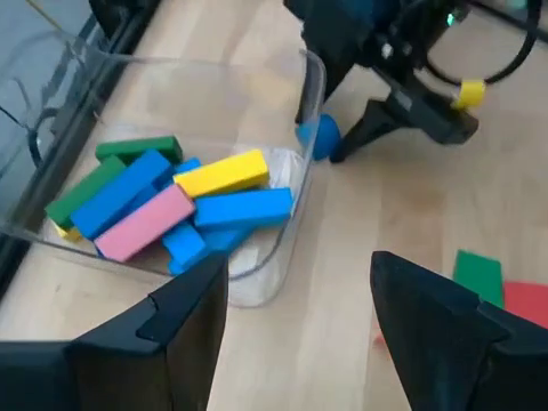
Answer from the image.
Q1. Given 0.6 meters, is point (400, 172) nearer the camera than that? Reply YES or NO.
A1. YES

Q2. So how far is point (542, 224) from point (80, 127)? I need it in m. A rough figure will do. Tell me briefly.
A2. About 0.42 meters apart.

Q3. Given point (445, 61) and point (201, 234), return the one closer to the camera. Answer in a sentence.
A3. The nearer one is point (201, 234).

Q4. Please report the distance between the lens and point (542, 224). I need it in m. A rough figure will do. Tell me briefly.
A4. Depth: 0.28 meters.

